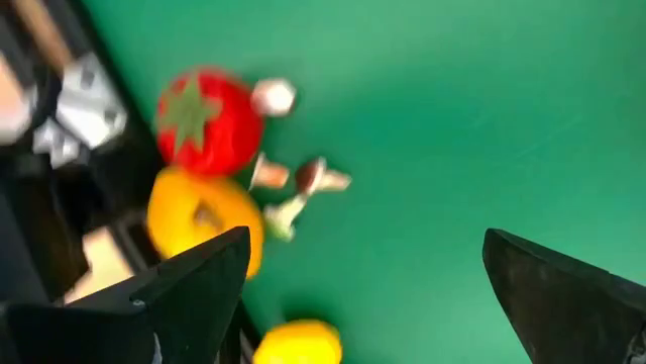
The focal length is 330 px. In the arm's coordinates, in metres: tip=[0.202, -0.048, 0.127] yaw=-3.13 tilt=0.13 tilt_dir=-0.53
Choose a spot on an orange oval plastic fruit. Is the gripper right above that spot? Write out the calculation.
Orange oval plastic fruit: pixel (198, 206)
Spot straight below the gripper: (361, 156)
Gap right in the picture ≈ -0.108 m
Gap up in the picture ≈ -0.026 m
Picture right, in the arm's axes = (cos(yaw), sin(yaw)) = (cos(-3.13), sin(-3.13)) = (-1.000, -0.012)
Picture up, in the arm's axes = (-sin(yaw), cos(yaw)) = (0.012, -1.000)
Move = gap right · picture right + gap up · picture up = -0.108 · (-1.000, -0.012) + (-0.026) · (0.012, -1.000) = (0.108, 0.027) m
New position = tip + move = (0.202, -0.048) + (0.108, 0.027) = (0.310, -0.021) m
Distance to move = √(0.108² + 0.027²) = 0.111 m
Lined up (within 0.02 m)? 0.111 ≥ 0.02, so no
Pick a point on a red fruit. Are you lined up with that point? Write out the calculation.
Red fruit: pixel (209, 122)
Spot straight below the gripper: (361, 156)
Gap right in the picture ≈ -0.096 m
Gap up in the picture ≈ 0.030 m
Picture right, in the arm's axes = (cos(yaw), sin(yaw)) = (cos(-3.13), sin(-3.13)) = (-1.000, -0.012)
Picture up, in the arm's axes = (-sin(yaw), cos(yaw)) = (0.012, -1.000)
Move = gap right · picture right + gap up · picture up = -0.096 · (-1.000, -0.012) + 0.030 · (0.012, -1.000) = (0.096, -0.029) m
New position = tip + move = (0.202, -0.048) + (0.096, -0.029) = (0.298, -0.077) m
Distance to move = √(0.096² + (-0.029)²) = 0.100 m
Lined up (within 0.02 m)? 0.100 ≥ 0.02, so no
